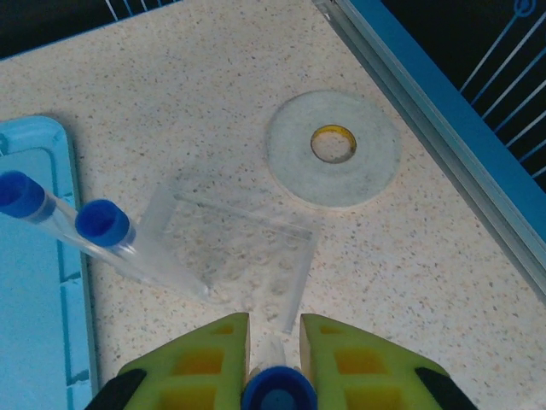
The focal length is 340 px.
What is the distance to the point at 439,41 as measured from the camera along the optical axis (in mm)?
343

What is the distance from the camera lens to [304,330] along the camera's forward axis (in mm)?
79

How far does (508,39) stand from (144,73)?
342mm

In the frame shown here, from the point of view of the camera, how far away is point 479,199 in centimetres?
29.7

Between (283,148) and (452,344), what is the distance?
0.208 meters

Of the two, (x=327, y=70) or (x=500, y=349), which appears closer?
(x=500, y=349)

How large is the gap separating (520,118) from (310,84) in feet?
0.637

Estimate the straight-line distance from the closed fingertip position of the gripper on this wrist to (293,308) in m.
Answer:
0.171

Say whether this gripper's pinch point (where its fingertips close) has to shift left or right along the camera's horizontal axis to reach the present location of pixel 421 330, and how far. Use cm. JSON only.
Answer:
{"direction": "right", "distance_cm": 11.1}

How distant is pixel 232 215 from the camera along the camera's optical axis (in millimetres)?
288

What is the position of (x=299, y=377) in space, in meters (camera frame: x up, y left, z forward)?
(-0.031, -0.005, 0.060)

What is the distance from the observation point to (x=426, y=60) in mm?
364

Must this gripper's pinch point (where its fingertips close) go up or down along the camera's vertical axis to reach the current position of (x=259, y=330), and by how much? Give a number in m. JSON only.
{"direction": "down", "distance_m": 0.059}

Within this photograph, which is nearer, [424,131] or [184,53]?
[424,131]

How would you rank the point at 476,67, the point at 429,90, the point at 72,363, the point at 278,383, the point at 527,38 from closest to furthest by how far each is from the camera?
the point at 278,383 < the point at 72,363 < the point at 527,38 < the point at 476,67 < the point at 429,90

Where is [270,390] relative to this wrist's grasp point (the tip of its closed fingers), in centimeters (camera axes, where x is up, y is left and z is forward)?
(0.1, 0.2, -3.3)

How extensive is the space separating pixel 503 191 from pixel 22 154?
17.59 inches

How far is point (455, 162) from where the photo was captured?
1.029ft

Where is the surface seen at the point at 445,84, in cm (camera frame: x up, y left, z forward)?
(13.2, -18.2, 35.1)

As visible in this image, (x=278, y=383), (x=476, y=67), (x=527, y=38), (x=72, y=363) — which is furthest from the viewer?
(x=476, y=67)

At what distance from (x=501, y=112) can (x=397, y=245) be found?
0.550 ft

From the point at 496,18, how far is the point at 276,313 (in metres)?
0.306

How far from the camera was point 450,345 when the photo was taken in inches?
9.76

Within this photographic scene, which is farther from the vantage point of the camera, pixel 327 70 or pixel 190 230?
pixel 327 70

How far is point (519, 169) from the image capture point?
1.020ft

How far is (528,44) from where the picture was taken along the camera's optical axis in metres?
0.266

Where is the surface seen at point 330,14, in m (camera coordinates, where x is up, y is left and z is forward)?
(0.240, -0.070, 0.411)
